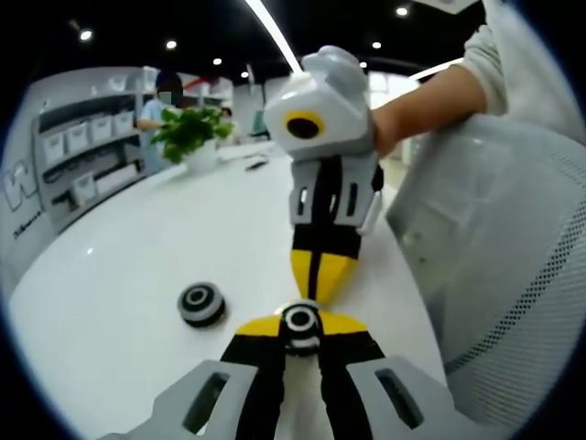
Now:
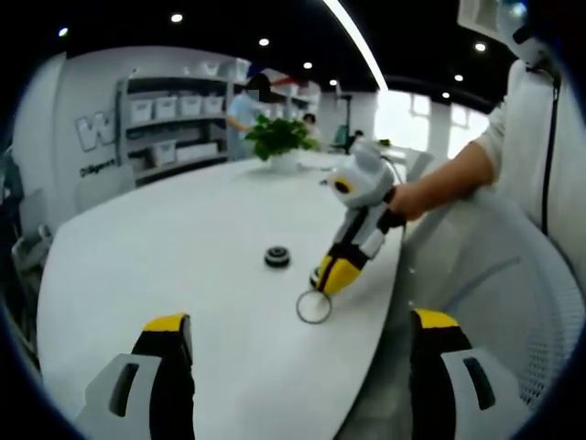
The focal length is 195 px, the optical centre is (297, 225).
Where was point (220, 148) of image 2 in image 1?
[138, 168]
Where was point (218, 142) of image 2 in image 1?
[136, 162]
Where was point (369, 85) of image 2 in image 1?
[282, 70]
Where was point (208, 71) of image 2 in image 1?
[115, 87]
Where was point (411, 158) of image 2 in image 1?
hidden
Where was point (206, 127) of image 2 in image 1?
[122, 150]
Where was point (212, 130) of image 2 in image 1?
[128, 151]
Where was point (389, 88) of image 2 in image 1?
[303, 68]
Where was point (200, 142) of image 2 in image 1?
[118, 167]
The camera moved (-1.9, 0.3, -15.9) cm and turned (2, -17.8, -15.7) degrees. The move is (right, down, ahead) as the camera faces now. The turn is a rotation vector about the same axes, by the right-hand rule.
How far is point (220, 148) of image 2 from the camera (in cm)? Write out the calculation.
Match in image 1: (138, 168)
Lens distortion: too large to triangulate
Estimated depth ≈ 278.7 cm
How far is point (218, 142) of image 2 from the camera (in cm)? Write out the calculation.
Match in image 1: (136, 162)
Lens distortion: too large to triangulate
Estimated depth ≈ 273.0 cm
